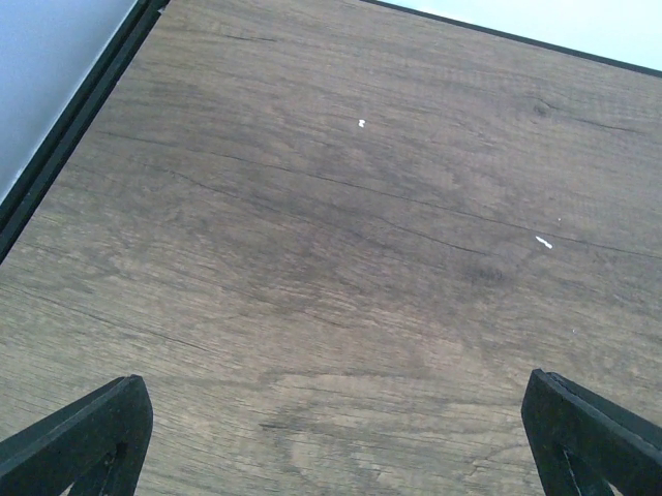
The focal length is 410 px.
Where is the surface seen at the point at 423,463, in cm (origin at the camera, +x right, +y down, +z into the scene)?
(5.5, 13.2, 25.1)

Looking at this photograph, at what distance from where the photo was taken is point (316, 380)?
265 millimetres

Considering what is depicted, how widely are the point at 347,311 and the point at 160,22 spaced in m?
0.33

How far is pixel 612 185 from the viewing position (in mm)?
358

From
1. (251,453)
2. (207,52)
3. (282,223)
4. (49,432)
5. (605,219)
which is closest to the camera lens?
(49,432)

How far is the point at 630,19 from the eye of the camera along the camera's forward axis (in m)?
0.41

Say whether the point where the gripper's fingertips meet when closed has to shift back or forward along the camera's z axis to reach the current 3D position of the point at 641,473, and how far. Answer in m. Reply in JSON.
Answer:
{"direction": "back", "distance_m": 0.035}

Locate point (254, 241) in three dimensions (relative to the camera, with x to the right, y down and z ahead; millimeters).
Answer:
(-59, -8, 301)

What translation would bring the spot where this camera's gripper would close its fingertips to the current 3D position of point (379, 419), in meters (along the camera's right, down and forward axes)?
(0.028, 0.073, 0.164)

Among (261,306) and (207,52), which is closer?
(261,306)

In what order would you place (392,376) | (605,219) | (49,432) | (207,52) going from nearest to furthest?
(49,432)
(392,376)
(605,219)
(207,52)

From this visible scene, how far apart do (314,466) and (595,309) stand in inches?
9.30

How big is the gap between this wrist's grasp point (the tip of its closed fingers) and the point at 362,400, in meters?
0.18

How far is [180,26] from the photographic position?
1.265 feet

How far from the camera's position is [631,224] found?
34.2 centimetres

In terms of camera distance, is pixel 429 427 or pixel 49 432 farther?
pixel 429 427

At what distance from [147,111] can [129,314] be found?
6.98 inches

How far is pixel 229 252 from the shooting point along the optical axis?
0.30 meters

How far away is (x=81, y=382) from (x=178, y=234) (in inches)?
4.51

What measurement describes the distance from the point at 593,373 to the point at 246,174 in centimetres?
29.8

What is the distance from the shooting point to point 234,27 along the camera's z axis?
15.44 inches

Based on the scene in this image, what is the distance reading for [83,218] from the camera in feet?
0.97

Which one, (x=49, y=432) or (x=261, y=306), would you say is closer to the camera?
(x=49, y=432)

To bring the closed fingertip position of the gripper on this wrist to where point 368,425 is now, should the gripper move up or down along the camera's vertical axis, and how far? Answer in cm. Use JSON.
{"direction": "down", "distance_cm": 7.6}

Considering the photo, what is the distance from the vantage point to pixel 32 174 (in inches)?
12.93

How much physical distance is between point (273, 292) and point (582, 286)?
23.8 centimetres

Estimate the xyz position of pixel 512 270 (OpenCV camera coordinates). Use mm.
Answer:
(138, 15, 313)
